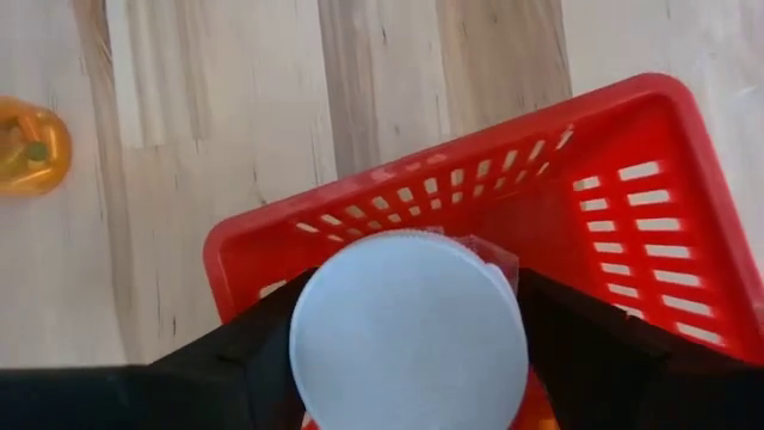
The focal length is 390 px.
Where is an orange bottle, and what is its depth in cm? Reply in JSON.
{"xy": [29, 146], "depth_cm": 14.8}
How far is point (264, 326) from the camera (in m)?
0.071
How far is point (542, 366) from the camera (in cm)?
9.0
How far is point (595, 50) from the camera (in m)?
0.136
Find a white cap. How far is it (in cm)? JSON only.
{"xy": [407, 335], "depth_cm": 7.0}
